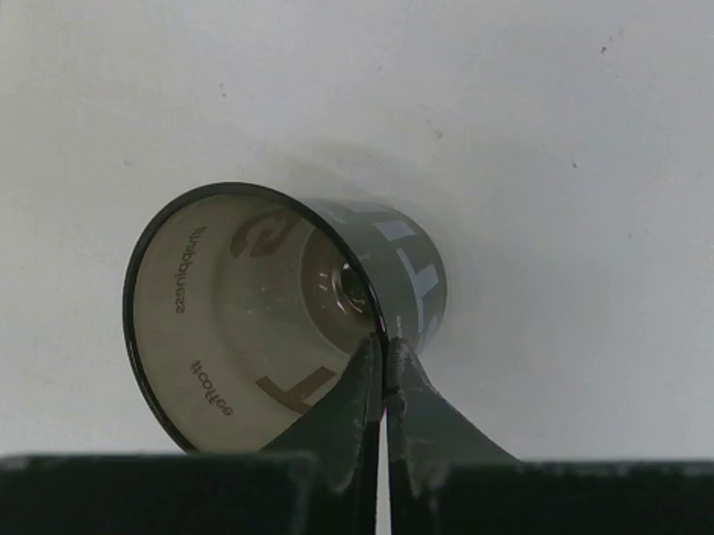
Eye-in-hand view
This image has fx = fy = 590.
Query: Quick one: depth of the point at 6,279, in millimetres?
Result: 342 millimetres.
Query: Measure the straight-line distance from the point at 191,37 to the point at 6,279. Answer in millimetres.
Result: 183 millimetres.
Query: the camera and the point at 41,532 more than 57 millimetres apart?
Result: No.
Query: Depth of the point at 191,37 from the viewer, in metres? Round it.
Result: 0.26 metres.
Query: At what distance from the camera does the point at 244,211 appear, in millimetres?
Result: 195 millimetres.
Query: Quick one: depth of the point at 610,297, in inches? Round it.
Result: 8 inches.
